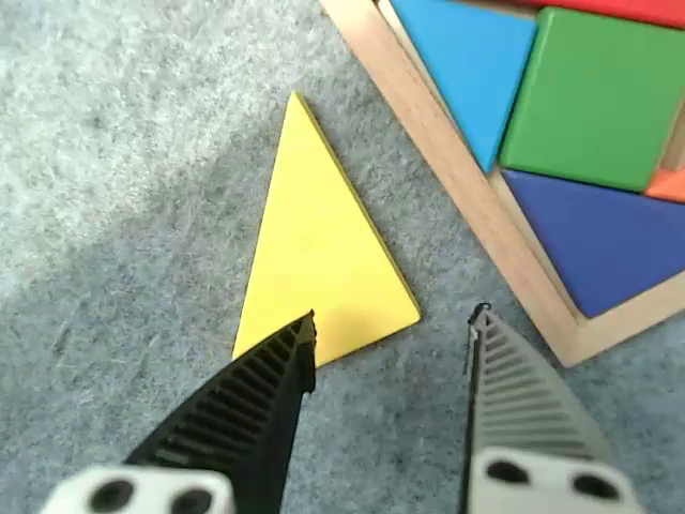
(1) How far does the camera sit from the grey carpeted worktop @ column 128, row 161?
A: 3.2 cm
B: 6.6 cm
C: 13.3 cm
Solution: C: 13.3 cm
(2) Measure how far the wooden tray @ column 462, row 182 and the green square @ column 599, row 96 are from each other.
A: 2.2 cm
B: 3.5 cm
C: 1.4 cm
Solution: B: 3.5 cm
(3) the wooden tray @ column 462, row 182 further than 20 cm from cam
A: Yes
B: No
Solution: B: No
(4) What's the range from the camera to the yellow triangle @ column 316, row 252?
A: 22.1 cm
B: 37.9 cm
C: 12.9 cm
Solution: C: 12.9 cm
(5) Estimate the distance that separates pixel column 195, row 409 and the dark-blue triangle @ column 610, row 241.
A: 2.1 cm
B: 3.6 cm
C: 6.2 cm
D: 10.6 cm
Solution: D: 10.6 cm
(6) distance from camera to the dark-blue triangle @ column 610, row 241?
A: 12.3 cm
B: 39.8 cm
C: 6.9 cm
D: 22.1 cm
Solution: A: 12.3 cm
